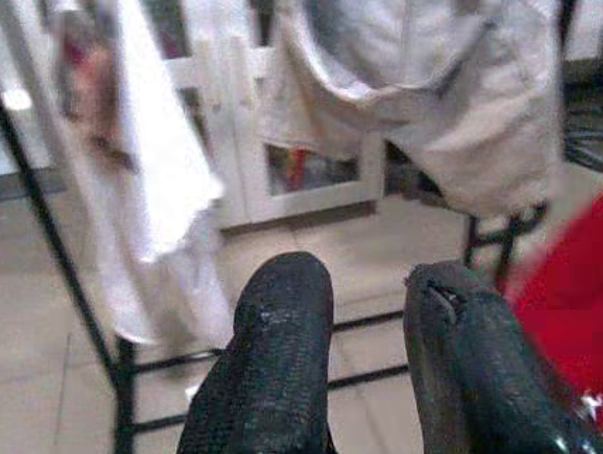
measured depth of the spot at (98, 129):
63.1cm.
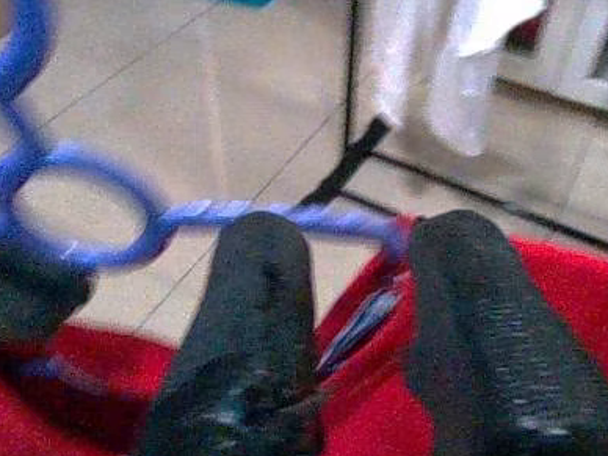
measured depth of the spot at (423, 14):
85.4cm.
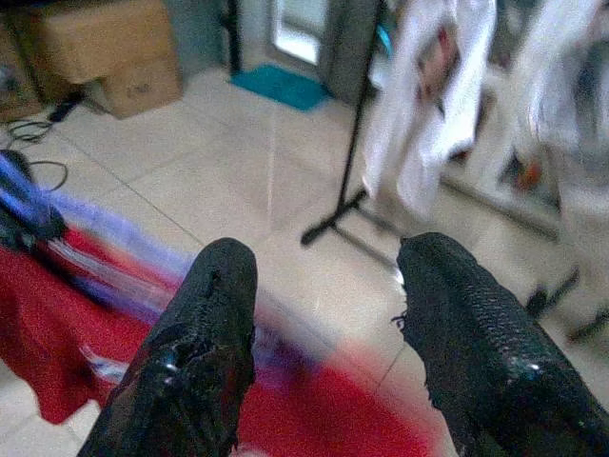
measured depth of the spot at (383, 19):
88.1cm.
